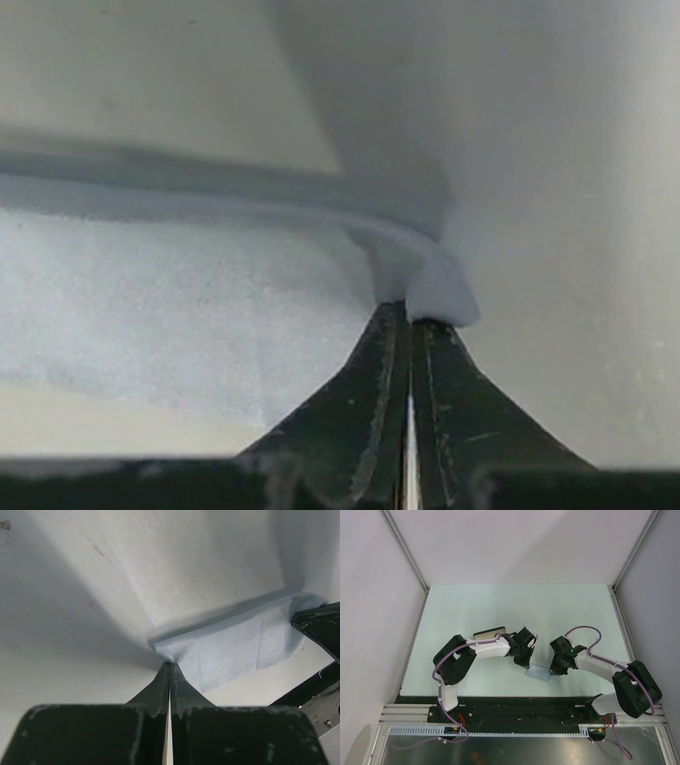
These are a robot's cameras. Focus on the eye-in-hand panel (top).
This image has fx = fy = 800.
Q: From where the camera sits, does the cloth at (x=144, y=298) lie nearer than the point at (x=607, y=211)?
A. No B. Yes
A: A. No
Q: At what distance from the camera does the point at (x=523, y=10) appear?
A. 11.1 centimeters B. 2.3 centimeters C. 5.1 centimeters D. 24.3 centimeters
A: A. 11.1 centimeters
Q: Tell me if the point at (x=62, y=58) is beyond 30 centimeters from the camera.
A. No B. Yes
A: A. No
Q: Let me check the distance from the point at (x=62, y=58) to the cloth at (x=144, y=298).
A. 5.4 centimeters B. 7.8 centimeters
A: A. 5.4 centimeters
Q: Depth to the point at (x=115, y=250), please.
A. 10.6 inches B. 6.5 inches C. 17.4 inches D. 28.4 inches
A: B. 6.5 inches
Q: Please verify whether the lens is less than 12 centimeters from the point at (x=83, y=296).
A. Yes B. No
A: B. No
